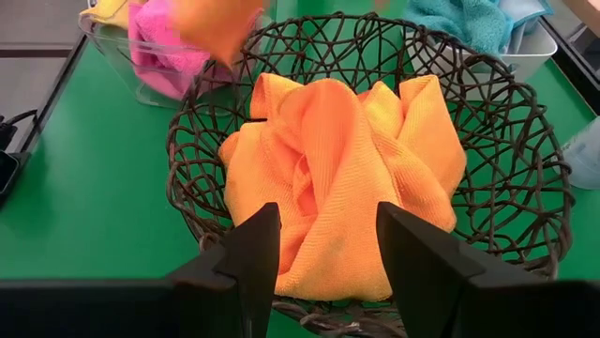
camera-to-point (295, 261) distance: 19.6 centimetres
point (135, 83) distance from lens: 38.7 centimetres
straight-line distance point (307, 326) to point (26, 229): 31.0 centimetres
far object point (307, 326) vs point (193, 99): Point (193, 99)
